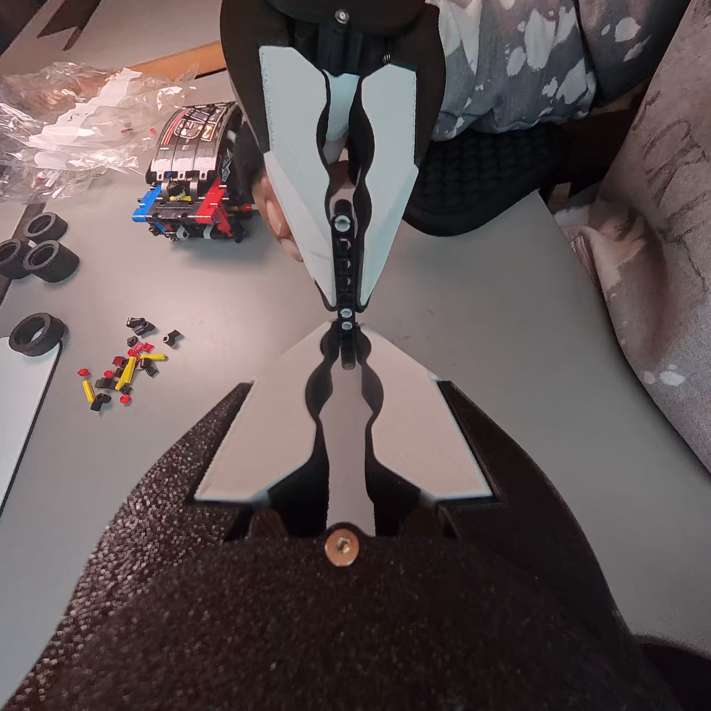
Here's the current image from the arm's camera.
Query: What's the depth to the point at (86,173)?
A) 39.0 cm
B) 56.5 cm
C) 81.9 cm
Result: A
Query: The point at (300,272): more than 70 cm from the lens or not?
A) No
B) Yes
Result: A
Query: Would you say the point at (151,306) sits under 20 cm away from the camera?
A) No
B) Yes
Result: A
